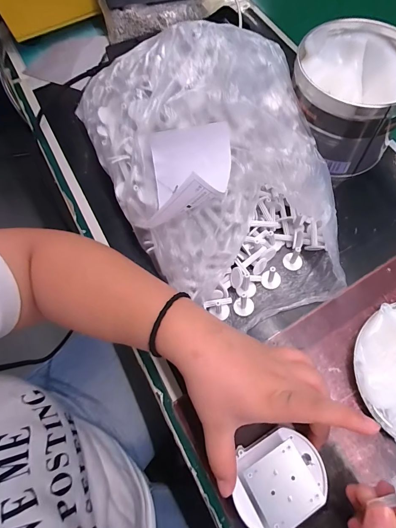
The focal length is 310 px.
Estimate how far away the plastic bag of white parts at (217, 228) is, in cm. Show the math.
Edges: (155, 34), (288, 310)
Actual size ≈ 29.8 cm
Size in the image = √((288 - 155)² + (310 - 34)²) = 306 px
Distance = focal length × actual size / size in the image = 310 × 29.8 / 306 = 30.2 cm
